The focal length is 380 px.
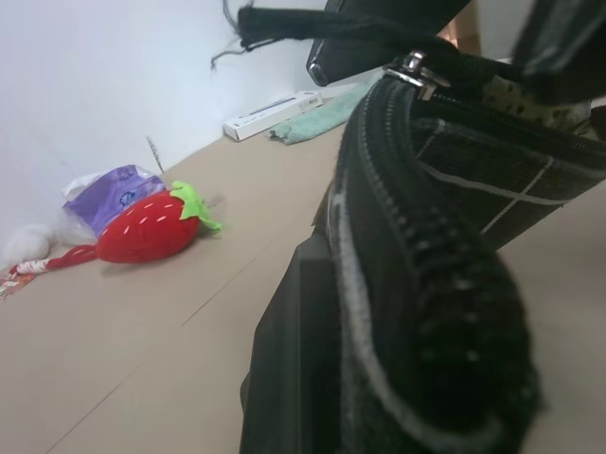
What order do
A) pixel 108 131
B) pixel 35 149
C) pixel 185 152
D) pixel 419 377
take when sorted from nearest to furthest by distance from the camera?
1. pixel 419 377
2. pixel 35 149
3. pixel 108 131
4. pixel 185 152

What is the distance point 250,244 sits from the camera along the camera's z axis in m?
0.337

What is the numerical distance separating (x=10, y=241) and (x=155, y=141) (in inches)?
10.55

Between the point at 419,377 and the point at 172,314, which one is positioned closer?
the point at 419,377

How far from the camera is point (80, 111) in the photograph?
0.539 m

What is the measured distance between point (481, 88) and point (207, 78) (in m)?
0.706

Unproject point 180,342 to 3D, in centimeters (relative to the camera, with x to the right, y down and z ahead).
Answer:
(-8.4, 7.9, 25.1)

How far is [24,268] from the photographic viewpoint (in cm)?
43.1

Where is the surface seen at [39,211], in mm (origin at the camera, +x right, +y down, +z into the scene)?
(-368, -23, 511)

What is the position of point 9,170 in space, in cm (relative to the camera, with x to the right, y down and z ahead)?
(-38.7, -7.5, 48.2)

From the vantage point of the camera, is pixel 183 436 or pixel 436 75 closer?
pixel 436 75

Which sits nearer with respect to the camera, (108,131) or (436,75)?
(436,75)

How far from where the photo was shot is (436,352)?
0.172 feet

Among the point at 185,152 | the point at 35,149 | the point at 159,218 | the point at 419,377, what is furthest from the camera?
the point at 185,152

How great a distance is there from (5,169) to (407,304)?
0.591 m

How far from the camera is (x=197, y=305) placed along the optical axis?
28.1cm

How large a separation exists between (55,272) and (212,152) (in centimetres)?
32.9

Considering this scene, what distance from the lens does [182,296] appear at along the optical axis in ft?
0.982

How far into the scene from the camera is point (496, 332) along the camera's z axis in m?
0.052

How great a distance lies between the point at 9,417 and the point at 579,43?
338 millimetres

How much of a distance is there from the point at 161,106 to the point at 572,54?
0.660 m

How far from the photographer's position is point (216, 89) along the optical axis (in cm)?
71.6

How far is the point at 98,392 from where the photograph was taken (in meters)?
0.234
